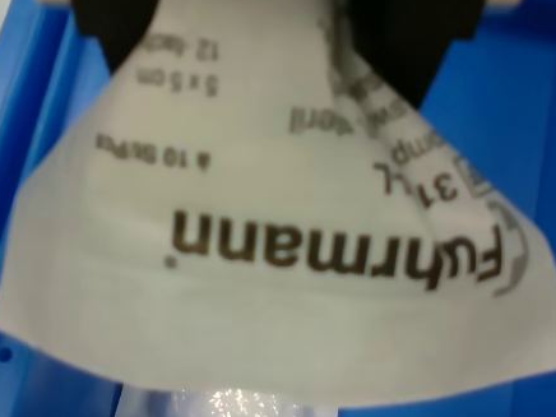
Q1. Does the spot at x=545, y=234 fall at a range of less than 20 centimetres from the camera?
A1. nope

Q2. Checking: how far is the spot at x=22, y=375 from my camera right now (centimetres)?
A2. approx. 14.9 centimetres

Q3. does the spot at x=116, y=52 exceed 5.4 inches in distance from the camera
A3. nope

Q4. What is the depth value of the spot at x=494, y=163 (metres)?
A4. approx. 0.284 metres

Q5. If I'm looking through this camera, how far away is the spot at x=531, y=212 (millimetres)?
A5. approx. 280 millimetres

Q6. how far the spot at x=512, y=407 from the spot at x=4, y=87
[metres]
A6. approx. 0.186 metres

